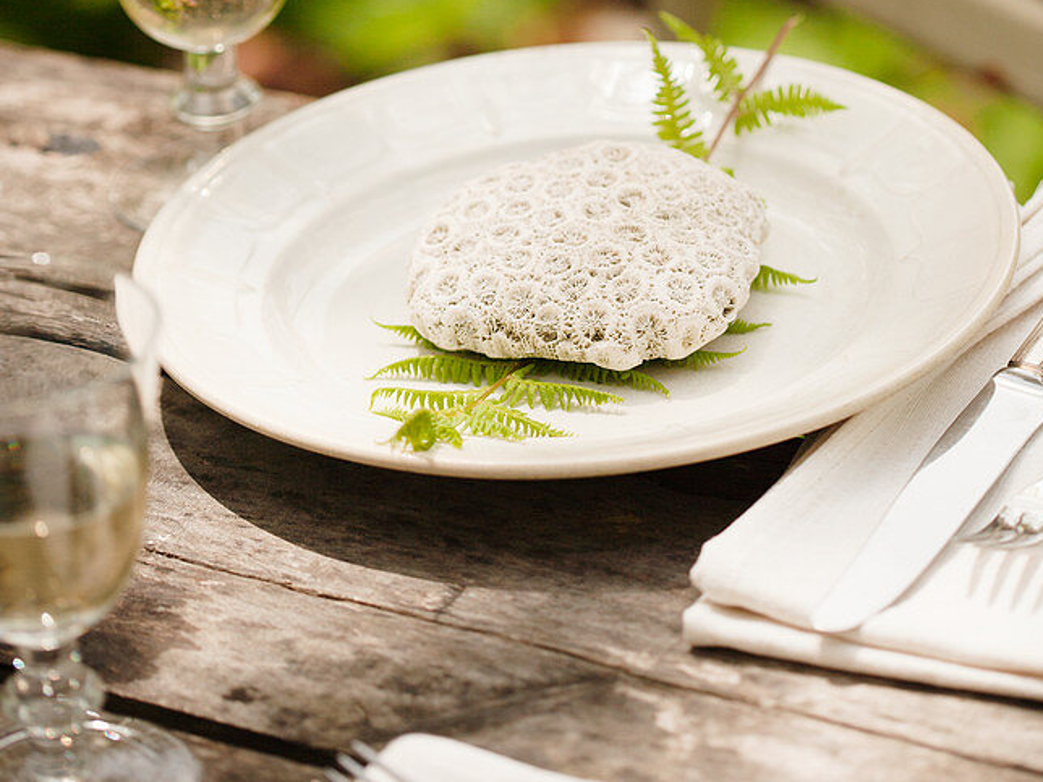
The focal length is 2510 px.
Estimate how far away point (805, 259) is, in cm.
76.9
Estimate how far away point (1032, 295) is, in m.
0.748
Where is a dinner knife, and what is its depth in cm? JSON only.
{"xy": [988, 431], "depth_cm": 68.4}
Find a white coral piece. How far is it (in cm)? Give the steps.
Location: (590, 258)
Endpoints: (408, 284), (765, 233)
Span in the image = √((765 - 408)² + (284 - 233)²) = 361 px
Real span ≈ 10.4 cm
Depth = focal length × real span / span in the image = 2510 × 10.4 / 361 = 72.3 cm
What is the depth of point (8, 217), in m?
0.860
